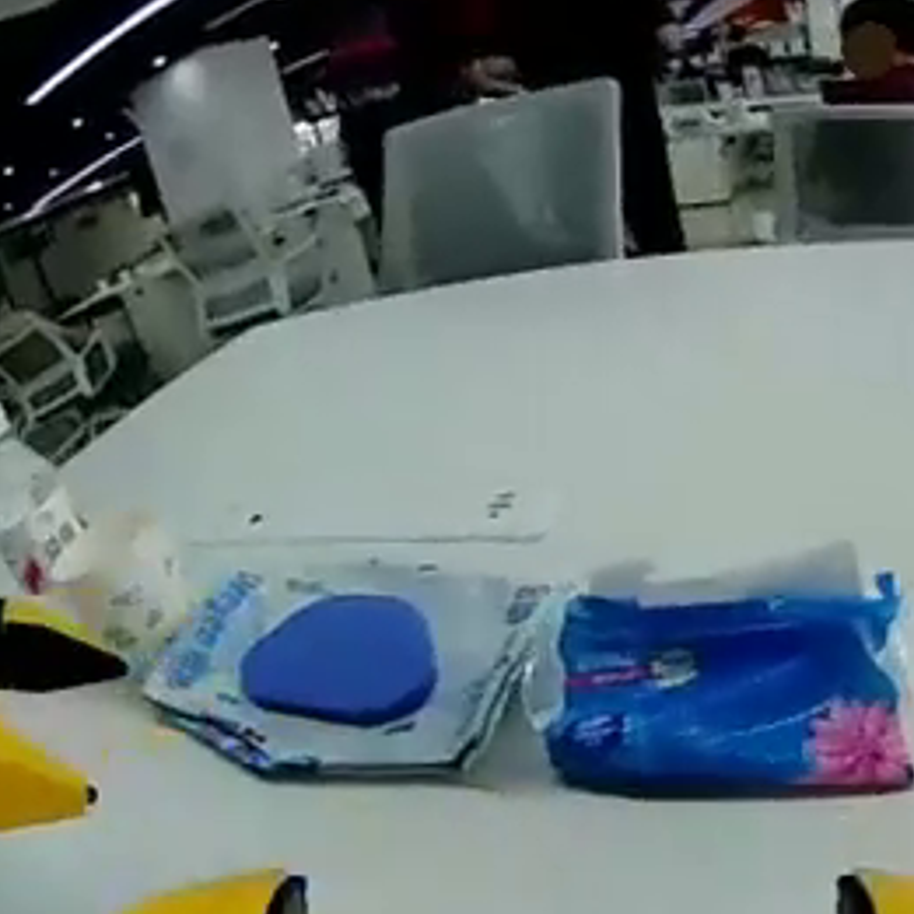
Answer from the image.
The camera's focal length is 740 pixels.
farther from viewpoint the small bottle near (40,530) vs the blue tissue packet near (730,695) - The small bottle
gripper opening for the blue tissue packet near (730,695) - 68 millimeters
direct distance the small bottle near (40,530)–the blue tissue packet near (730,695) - 389 millimeters
